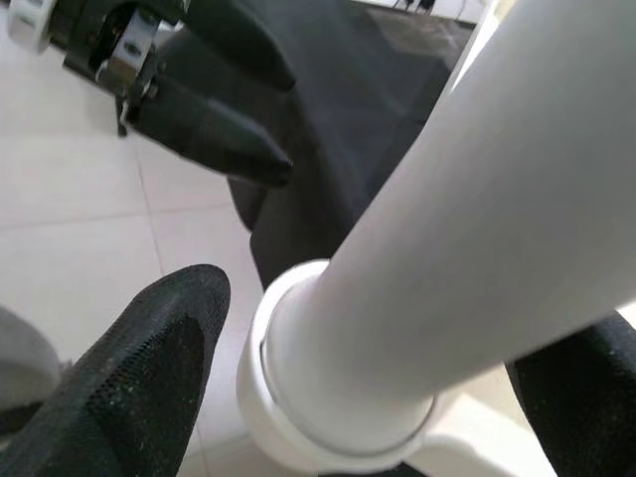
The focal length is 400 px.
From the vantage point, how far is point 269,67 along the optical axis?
206 millimetres

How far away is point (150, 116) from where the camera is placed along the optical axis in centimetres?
16.3

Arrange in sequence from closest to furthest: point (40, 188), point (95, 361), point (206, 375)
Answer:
point (95, 361)
point (206, 375)
point (40, 188)

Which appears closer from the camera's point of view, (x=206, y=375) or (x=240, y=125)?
(x=206, y=375)

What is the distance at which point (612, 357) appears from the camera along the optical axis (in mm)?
62

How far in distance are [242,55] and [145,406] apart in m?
0.178

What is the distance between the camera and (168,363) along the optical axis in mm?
68

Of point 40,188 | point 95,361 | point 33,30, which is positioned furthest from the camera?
point 40,188

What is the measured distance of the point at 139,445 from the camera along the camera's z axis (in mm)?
62

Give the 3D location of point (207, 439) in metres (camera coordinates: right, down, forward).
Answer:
(-0.201, 0.368, 0.720)

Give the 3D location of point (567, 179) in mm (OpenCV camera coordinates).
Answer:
(38, -9, 60)

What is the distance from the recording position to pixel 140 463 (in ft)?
0.205

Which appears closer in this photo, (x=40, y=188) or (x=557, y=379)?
(x=557, y=379)

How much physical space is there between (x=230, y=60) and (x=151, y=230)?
0.750 meters

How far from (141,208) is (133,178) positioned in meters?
0.083

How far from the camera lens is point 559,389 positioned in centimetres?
7.1

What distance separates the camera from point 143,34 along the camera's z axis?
0.524ft

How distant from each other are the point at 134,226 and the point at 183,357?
2.878 ft

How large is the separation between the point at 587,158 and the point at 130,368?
75 millimetres

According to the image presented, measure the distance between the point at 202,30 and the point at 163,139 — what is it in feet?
0.211

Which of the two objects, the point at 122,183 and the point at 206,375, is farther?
the point at 122,183

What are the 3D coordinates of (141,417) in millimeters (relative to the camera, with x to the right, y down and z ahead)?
(-27, 28, 61)

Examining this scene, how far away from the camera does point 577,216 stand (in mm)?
61
